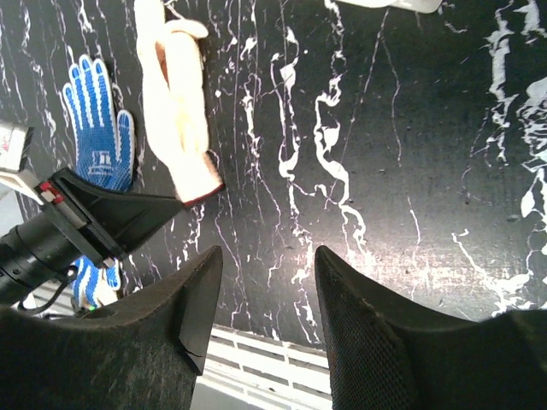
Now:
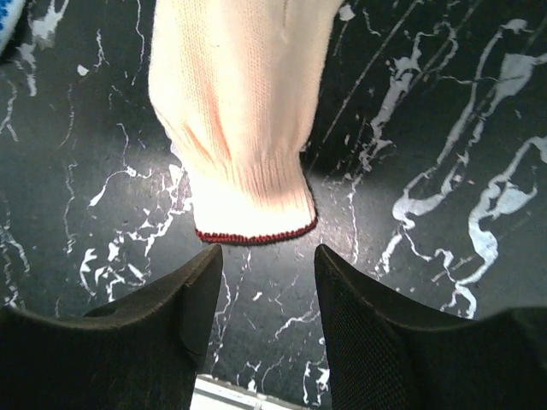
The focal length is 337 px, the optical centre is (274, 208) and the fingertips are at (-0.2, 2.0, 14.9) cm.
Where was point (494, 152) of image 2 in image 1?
[304, 115]
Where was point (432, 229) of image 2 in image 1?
[304, 174]
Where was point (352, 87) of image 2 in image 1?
[233, 121]
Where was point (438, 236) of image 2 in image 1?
[309, 177]
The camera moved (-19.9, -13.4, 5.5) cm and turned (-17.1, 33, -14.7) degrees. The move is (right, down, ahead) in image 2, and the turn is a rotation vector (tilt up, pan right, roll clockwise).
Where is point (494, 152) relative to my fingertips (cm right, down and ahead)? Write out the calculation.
Same point in image 1: (304, 115)
Lens distortion: small
Without the rotation = (304, 115) rotated by (17.1, -33, 14.7) degrees = (132, -42)
Parallax in x = 132 − 494 = -362 px
Pixels from centre = 132 − 274 = -142 px
Depth = (focal length × move right − pixels from centre × move ahead) / parallax = (337 × (-19.9) − (-142) × 5.5) / (-362) = (-6706.3 − (-781)) / (-362) = -5925.3 / (-362) = 16.4 cm
Right of the camera ≈ 10.9 cm
Down from the camera ≈ -2.8 cm
From the fingertips = (right, down, depth) − fingertips = (10.9, -2.8, 16.4) − (-0.2, 2.0, 14.9) = (11.1, -4.8, 1.5) cm
If I closed now, would that point be between the fingertips? no
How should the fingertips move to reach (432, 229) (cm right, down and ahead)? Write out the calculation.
Same point in image 1: (304, 174)
Lens distortion: small
Without the rotation = (304, 174) rotated by (17.1, -33, 14.7) degrees = (115, 35)
Parallax in x = 115 − 432 = -317 px
Pixels from centre = 115 − 274 = -159 px
Depth = (focal length × move right − pixels from centre × move ahead) / parallax = (337 × (-19.9) − (-159) × 5.5) / (-317) = (-6706.3 − (-874.5)) / (-317) = -5831.8 / (-317) = 18.4 cm
Right of the camera ≈ 8.8 cm
Down from the camera ≈ 1.1 cm
From the fingertips = (right, down, depth) − fingertips = (8.8, 1.1, 18.4) − (-0.2, 2.0, 14.9) = (9.0, -0.9, 3.5) cm
If I closed now, would that point be between the fingertips? no
